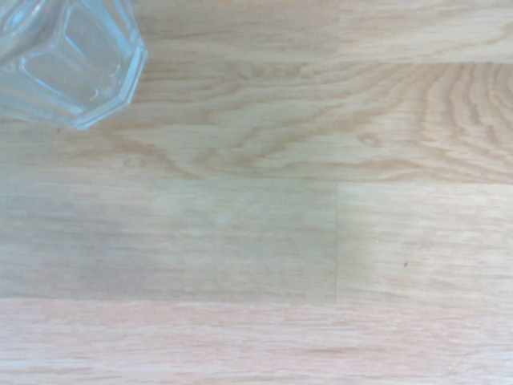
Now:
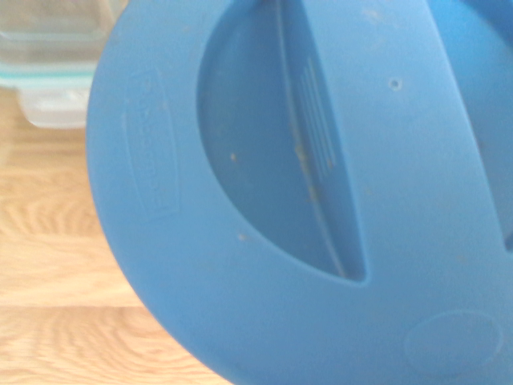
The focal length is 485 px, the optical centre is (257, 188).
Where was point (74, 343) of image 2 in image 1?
[478, 124]
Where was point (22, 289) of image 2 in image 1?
[384, 39]
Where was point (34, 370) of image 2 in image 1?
[418, 164]
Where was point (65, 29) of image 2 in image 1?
out of view
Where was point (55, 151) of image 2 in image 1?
out of view
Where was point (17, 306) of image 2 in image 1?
[379, 66]
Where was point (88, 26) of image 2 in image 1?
out of view
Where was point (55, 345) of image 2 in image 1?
[448, 126]
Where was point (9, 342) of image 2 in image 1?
[373, 121]
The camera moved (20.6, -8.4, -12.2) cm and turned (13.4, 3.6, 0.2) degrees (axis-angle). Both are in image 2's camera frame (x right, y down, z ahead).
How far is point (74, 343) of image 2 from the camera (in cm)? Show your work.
In image 1: (478, 124)
Lens distortion: small
Corrected for the turn = (478, 124) rotated by (-13.4, -3.6, -0.2) degrees = (441, 237)
Disparity in x = 441 - 74 = 367 px
Pixels from centre = 441 - 257 = 184 px
Depth = (focal length × move right - pixels from centre × move ahead) / disparity = (485 × 20.6 - 184 × (-12.2)) / 367 = (9991 - (-2244.8)) / 367 = 12235.8 / 367 = 33.3 cm
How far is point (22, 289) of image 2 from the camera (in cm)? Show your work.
In image 1: (384, 39)
Lens distortion: small
Corrected for the turn = (384, 39) rotated by (-13.4, -3.6, -0.2) degrees = (347, 158)
Disparity in x = 347 - 22 = 325 px
Pixels from centre = 347 - 257 = 90 px
Depth = (focal length × move right - pixels from centre × move ahead) / disparity = (485 × 20.6 - 90 × (-12.2)) / 325 = (9991 - (-1098)) / 325 = 11089 / 325 = 34.1 cm
